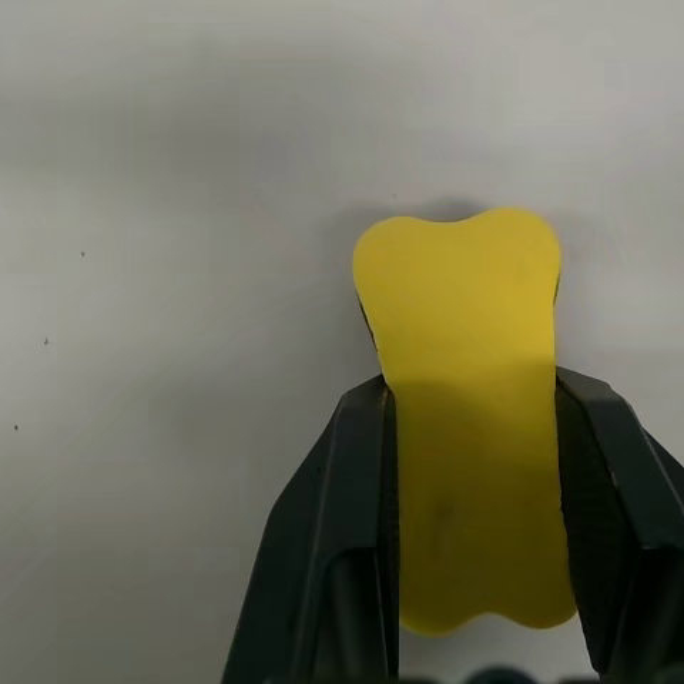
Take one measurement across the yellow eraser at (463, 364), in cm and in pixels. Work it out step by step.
Real span: about 6.1 cm
Endpoints: (454, 223), (479, 612)
Span in pixels = sqrt((479 - 454)^2 + (612 - 223)^2) = 390 px
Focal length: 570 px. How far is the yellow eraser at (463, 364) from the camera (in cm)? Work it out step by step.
Distance from the camera = focal length * real span / span in pixels = 570 * 6.1 / 390 = 8.9 cm
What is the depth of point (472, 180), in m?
0.119
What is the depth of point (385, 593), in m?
0.064
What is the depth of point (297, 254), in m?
0.114
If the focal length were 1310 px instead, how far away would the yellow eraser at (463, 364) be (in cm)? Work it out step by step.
Distance from the camera = focal length * real span / span in pixels = 1310 * 6.1 / 390 = 20.5 cm
